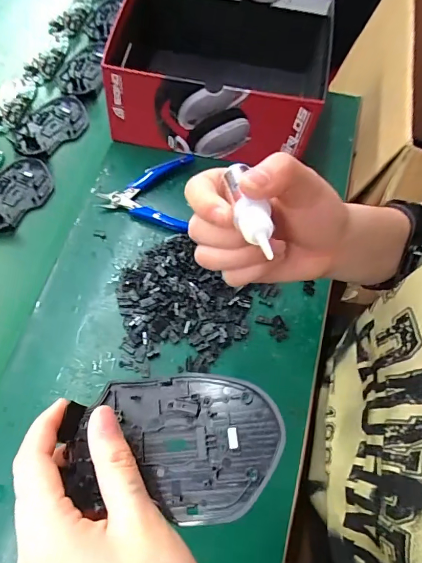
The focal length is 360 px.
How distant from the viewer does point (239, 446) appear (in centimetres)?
17.0

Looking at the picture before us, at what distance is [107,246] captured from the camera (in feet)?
1.374

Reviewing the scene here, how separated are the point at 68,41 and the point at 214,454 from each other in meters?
0.648

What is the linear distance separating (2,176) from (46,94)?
0.527 ft

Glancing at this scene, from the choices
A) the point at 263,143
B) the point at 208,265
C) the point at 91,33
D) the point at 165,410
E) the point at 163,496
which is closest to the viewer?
the point at 163,496

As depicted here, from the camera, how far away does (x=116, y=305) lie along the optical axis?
37.9cm

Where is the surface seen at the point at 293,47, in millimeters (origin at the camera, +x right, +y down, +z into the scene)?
(104, -302, 605)

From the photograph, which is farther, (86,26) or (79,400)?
(86,26)

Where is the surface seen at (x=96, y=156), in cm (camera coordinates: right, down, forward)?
(-15.1, -14.6, 49.3)

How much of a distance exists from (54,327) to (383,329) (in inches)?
11.65

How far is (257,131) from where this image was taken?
1.556 ft

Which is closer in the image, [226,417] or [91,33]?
[226,417]

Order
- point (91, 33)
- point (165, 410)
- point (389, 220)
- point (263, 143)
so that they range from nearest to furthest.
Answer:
point (165, 410), point (389, 220), point (263, 143), point (91, 33)

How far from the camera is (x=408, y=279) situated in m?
0.283

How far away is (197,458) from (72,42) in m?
0.648

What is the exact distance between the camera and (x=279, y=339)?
38.8 cm

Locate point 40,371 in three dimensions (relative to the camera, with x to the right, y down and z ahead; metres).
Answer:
(-0.170, 0.093, 0.330)

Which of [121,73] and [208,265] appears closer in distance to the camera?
[208,265]

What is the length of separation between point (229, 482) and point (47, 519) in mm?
84

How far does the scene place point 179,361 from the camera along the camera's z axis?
0.356 m

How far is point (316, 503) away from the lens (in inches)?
14.00

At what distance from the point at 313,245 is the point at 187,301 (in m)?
0.158

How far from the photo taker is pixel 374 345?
0.975 feet
